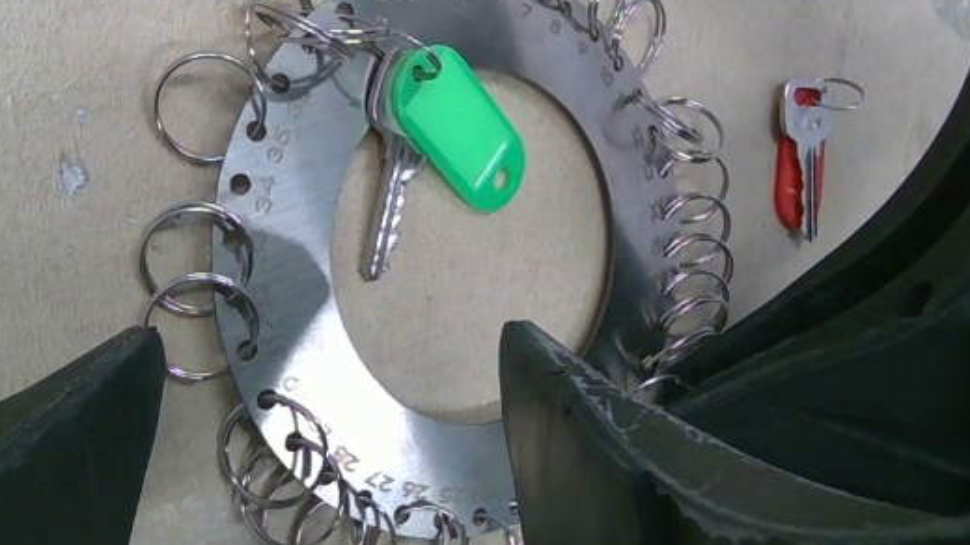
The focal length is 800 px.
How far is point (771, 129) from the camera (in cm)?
25.9
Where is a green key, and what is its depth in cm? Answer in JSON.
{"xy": [452, 122], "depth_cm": 18.6}
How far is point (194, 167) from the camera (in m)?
0.165
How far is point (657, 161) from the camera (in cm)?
23.1
